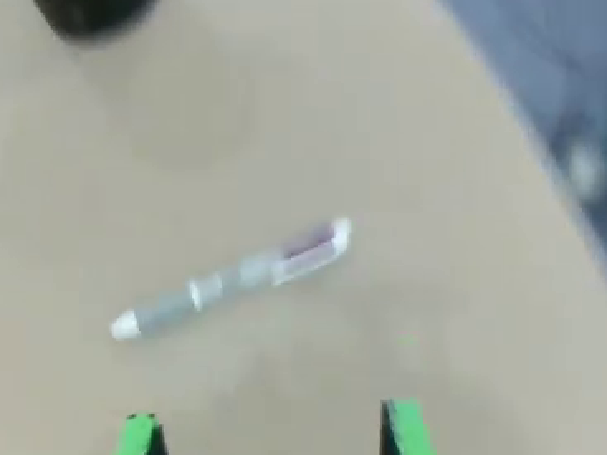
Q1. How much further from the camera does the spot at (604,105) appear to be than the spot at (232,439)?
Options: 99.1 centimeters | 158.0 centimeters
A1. 99.1 centimeters

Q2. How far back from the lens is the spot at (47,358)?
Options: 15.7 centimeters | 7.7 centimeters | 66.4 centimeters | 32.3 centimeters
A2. 32.3 centimeters

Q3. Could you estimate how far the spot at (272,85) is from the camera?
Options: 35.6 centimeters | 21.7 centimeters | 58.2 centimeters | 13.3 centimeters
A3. 35.6 centimeters

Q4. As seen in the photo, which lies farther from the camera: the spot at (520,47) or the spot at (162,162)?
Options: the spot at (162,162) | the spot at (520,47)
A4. the spot at (520,47)

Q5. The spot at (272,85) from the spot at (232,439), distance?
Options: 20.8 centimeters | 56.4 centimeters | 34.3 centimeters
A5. 20.8 centimeters

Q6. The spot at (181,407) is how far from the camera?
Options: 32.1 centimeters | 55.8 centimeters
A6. 32.1 centimeters

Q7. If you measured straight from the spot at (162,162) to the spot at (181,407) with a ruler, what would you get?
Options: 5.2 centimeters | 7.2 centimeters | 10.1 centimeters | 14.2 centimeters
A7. 14.2 centimeters

